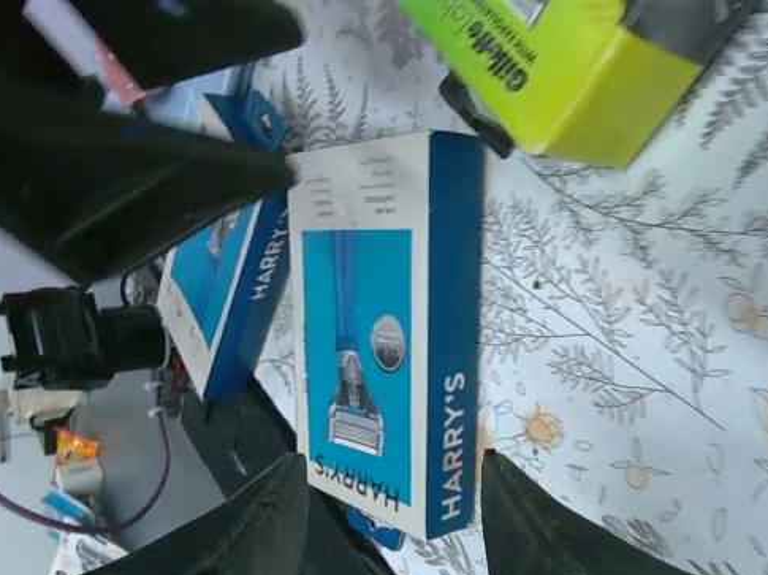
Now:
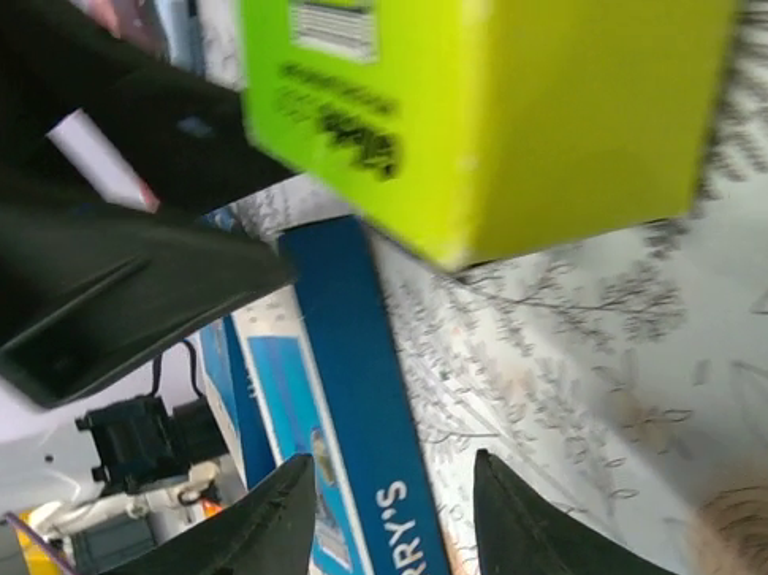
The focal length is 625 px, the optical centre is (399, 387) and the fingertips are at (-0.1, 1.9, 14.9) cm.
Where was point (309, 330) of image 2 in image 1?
[430, 223]
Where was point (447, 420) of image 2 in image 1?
[524, 324]
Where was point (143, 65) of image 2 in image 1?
out of view
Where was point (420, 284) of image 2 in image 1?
[537, 205]
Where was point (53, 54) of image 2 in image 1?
out of view
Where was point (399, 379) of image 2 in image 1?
[477, 287]
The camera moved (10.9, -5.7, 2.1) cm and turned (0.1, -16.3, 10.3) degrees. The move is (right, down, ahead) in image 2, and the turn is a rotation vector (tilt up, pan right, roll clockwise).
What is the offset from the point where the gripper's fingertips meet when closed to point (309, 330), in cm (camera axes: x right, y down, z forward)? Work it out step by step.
Same point in image 1: (430, 223)
Lens distortion: small
Corrected for the turn = (430, 223) rotated by (-0.1, 16.3, -10.3) degrees = (583, 196)
Disparity in x = 583 - 309 = 274 px
Pixels from centre = 583 - 399 = 184 px
Depth = (focal length * move right - pixels from centre * move ahead) / disparity = (625 * 10.9 - 184 * 2.1) / 274 = (6812.5 - 386.4) / 274 = 6426.1 / 274 = 23.5 cm
Right of the camera = (x - centre x) * depth / focal length = (309 - 399) * 23.5 / 625 = -3.4 cm
Down from the camera = (y - centre y) * depth / focal length = (330 - 387) * 23.5 / 625 = -2.1 cm
Offset = (right, down, depth) - fingertips = (-3.4, -2.1, 23.5) - (-0.1, 1.9, 14.9) = (-3.3, -4.0, 8.6) cm
Would closing now pinch that exact spot? no
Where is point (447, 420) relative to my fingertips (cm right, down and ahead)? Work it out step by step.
Same point in image 1: (524, 324)
Lens distortion: small
Corrected for the turn = (524, 324) rotated by (-0.1, 16.3, -10.3) degrees = (709, 278)
Disparity in x = 709 - 447 = 262 px
Pixels from centre = 709 - 399 = 310 px
Depth = (focal length * move right - pixels from centre * move ahead) / disparity = (625 * 10.9 - 310 * 2.1) / 262 = (6812.5 - 651) / 262 = 6161.5 / 262 = 23.5 cm
Right of the camera = (x - centre x) * depth / focal length = (447 - 399) * 23.5 / 625 = 1.8 cm
Down from the camera = (y - centre y) * depth / focal length = (420 - 387) * 23.5 / 625 = 1.2 cm
Offset = (right, down, depth) - fingertips = (1.8, 1.2, 23.5) - (-0.1, 1.9, 14.9) = (1.9, -0.7, 8.6) cm
Would closing now pinch that exact spot? no
